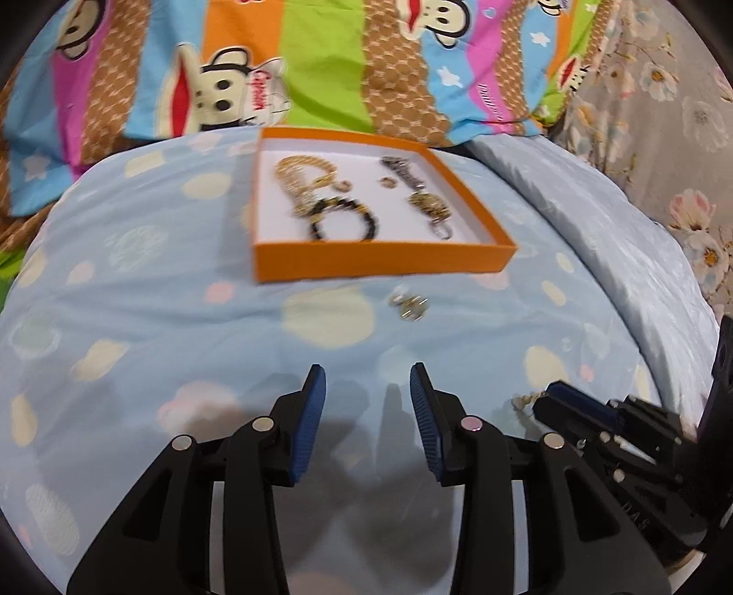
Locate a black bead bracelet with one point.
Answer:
(341, 219)

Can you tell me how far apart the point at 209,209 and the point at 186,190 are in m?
0.044

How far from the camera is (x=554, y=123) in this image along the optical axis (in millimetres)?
730

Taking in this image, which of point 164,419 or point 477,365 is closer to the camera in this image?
point 164,419

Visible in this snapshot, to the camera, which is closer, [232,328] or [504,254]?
[232,328]

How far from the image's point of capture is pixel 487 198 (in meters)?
0.336

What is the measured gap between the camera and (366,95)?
398 millimetres

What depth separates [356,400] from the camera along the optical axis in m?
0.138

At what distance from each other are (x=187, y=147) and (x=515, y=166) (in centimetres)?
48.5

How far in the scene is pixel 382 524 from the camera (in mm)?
100

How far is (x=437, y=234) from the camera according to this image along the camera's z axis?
0.806ft

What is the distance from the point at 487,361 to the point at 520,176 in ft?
1.183

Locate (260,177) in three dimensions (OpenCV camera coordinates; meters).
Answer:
(-0.101, -0.114, 0.237)

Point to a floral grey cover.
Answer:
(664, 105)

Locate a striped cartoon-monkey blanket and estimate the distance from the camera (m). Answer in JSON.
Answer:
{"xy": [320, 59], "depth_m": 0.329}

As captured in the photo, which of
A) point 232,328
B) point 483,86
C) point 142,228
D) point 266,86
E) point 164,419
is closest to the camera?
point 164,419

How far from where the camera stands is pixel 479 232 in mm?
255

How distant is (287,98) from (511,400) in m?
0.482

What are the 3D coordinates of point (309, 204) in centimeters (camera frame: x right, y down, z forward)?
(-4.5, -7.4, 21.4)

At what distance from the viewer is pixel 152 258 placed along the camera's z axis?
0.155 metres
